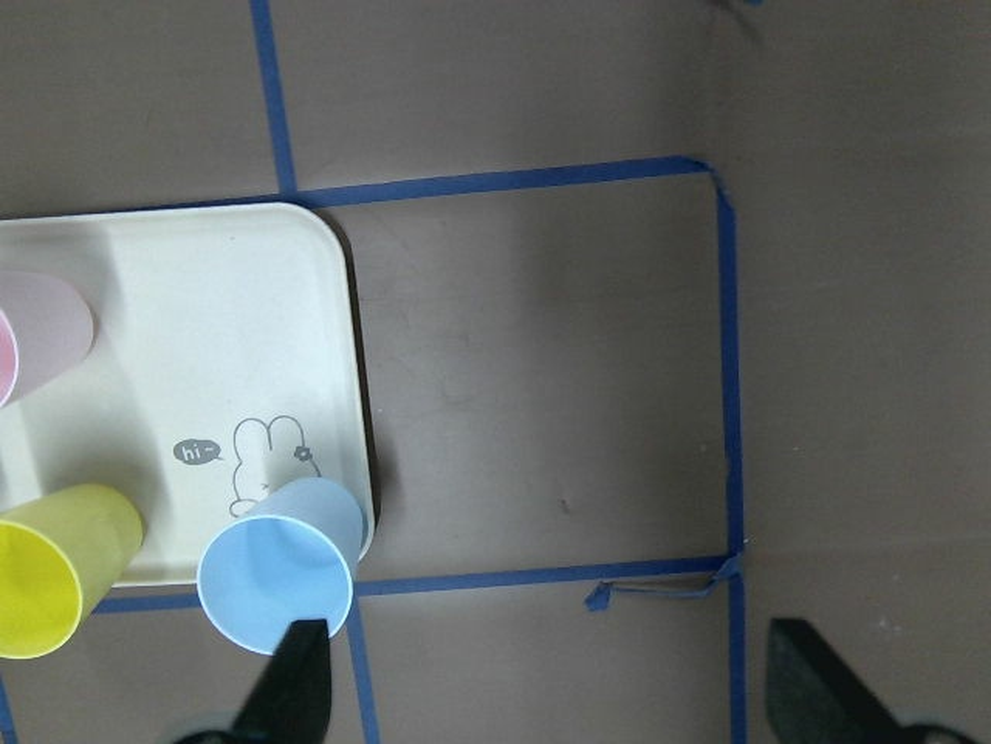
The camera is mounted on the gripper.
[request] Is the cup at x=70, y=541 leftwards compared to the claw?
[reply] yep
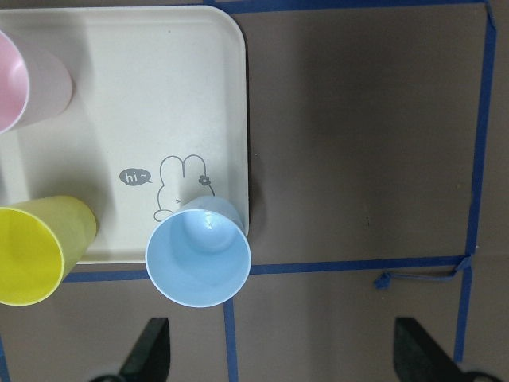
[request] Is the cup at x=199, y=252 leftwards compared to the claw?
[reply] yep
